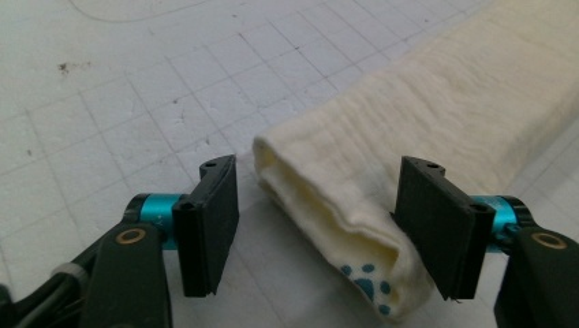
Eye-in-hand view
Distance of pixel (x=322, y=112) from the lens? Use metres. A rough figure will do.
0.10 m
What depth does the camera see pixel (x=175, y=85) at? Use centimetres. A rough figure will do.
13 cm
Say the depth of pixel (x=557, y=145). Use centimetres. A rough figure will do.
14 cm
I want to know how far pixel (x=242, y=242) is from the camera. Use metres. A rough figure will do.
0.10 m
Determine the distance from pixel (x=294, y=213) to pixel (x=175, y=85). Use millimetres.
86 mm
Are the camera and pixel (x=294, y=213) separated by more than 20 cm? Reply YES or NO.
NO
